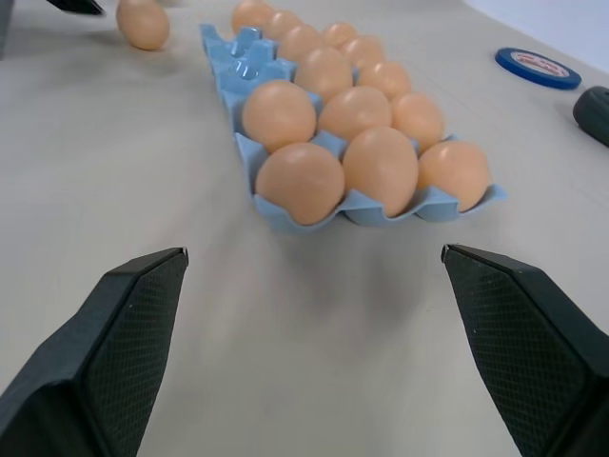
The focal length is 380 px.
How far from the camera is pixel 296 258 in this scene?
18.3cm

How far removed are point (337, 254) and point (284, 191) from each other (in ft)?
0.151

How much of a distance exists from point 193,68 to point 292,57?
0.322 ft

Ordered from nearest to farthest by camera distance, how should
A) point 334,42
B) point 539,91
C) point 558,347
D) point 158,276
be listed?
point 558,347, point 158,276, point 334,42, point 539,91

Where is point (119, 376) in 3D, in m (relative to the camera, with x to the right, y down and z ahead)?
(-0.030, 0.025, 0.063)

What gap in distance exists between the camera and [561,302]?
6.7 centimetres

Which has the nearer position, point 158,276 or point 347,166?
point 158,276

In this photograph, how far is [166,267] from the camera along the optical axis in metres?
0.088

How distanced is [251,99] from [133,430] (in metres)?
0.170

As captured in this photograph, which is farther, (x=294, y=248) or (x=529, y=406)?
(x=294, y=248)

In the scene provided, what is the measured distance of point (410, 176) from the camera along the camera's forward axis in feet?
0.608

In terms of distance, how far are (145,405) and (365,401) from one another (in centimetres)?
8.7

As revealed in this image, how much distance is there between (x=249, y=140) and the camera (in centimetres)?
19.1

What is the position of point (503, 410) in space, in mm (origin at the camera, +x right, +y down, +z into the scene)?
(41, 37, 75)

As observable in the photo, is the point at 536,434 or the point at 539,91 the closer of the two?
the point at 536,434

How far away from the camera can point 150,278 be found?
3.07 inches

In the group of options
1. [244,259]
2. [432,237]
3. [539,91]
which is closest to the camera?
[244,259]

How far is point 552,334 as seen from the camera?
62 millimetres

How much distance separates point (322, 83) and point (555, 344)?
0.693ft

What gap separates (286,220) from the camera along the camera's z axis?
0.167 metres

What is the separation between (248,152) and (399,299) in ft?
0.332

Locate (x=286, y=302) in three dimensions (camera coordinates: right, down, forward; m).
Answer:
(-0.005, 0.032, 0.164)

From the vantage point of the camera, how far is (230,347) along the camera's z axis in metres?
0.143
